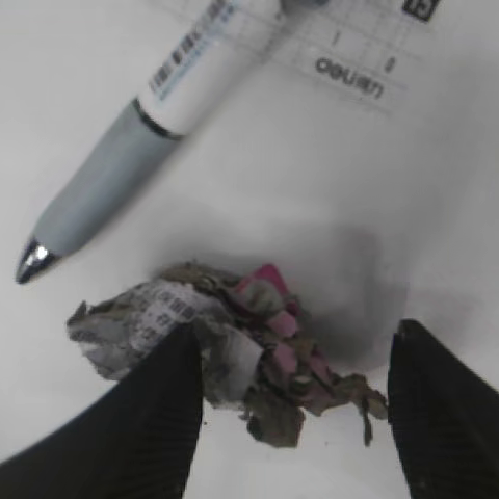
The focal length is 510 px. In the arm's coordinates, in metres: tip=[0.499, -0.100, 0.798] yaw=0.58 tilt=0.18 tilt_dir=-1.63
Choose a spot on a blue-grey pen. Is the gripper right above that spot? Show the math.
Blue-grey pen: at (206, 62)
Spot straight below the gripper: (292, 337)
Gap right in the picture ≈ -0.017 m
Gap up in the picture ≈ 0.062 m
Picture right, in the arm's axes = (cos(yaw), sin(yaw)) = (cos(0.58), sin(0.58)) = (0.836, 0.548)
Picture up, in the arm's axes = (-sin(yaw), cos(yaw)) = (-0.548, 0.836)
Move = gap right × picture right + gap up × picture up = -0.017 × (0.836, 0.548) + 0.062 × (-0.548, 0.836) = (-0.048, 0.043) m
Goal = tip + move = (0.499, -0.100) + (-0.048, 0.043) = (0.451, -0.057) m
Length of the move = √((-0.048)² + 0.043²) = 0.064 m
Lined up (within 0.02 m)? 0.064 ≥ 0.02, so no
